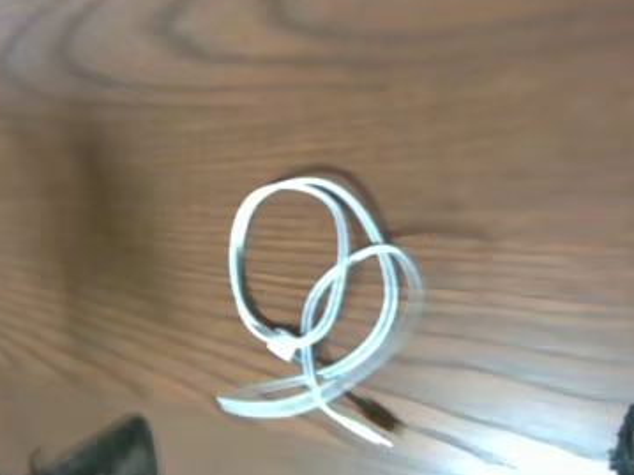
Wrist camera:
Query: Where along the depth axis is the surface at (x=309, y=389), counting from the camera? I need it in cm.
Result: 32.3 centimeters
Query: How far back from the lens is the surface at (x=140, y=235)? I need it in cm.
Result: 40.7 centimeters
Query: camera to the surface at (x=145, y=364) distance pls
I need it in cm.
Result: 40.8 centimeters
